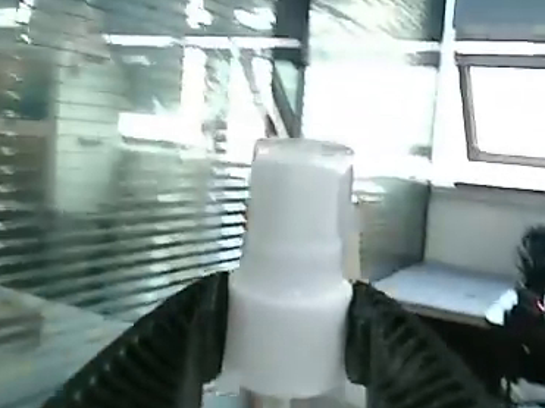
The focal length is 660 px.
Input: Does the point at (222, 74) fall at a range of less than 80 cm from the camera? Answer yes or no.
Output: No.
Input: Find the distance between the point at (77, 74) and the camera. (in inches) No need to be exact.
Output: Roughly 32 in.
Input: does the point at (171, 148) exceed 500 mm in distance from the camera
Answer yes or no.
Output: Yes.
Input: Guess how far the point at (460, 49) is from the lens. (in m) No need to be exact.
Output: Roughly 1.73 m.
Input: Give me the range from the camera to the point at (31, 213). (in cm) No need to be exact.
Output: Roughly 79 cm.
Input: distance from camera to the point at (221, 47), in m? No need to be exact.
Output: Roughly 1.01 m.
